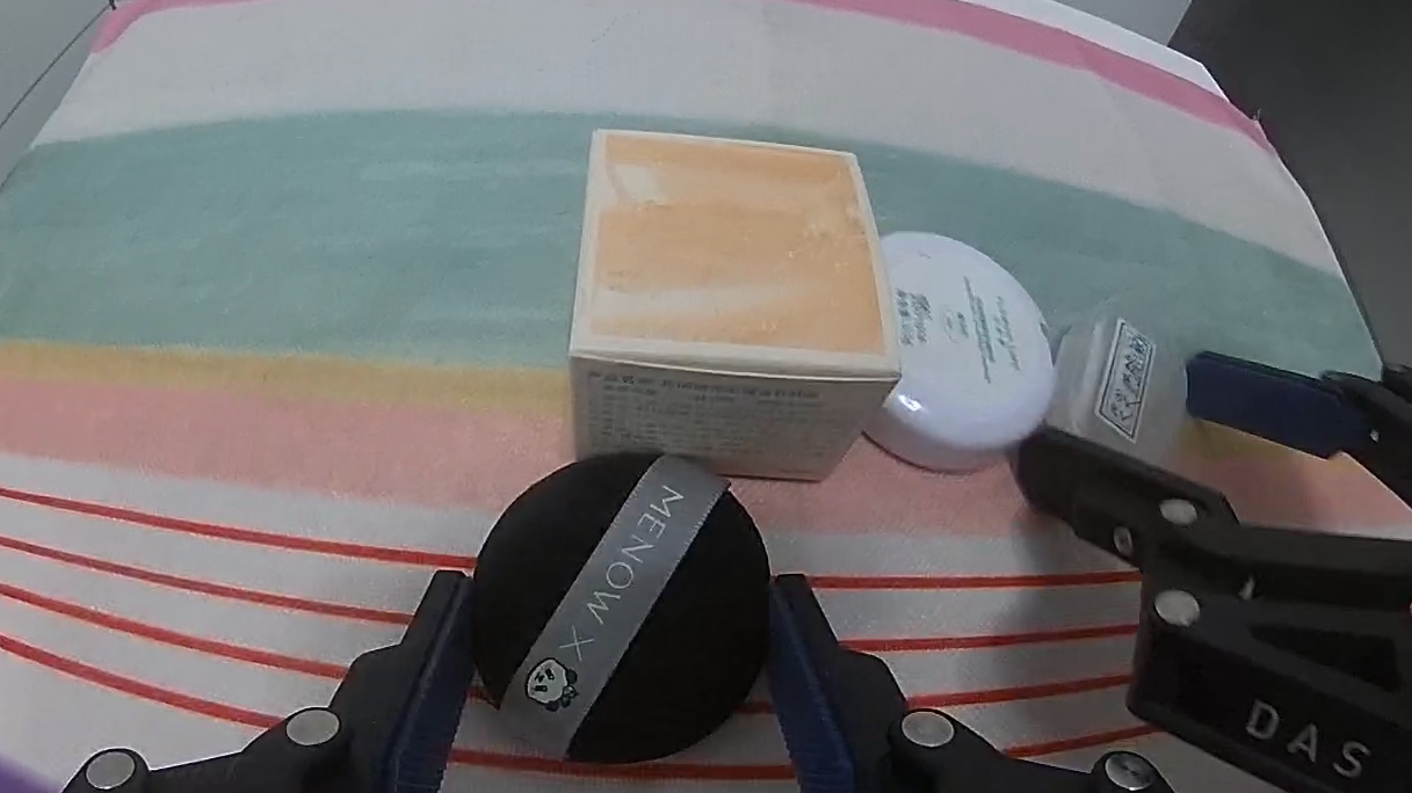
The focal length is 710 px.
Which side edge, left or right, would the white round compact leave the frame through if it took the shortest horizontal path out?
Right
If you push the white round compact toward the centre of the photo, on which side of it are you, left or right?
Right
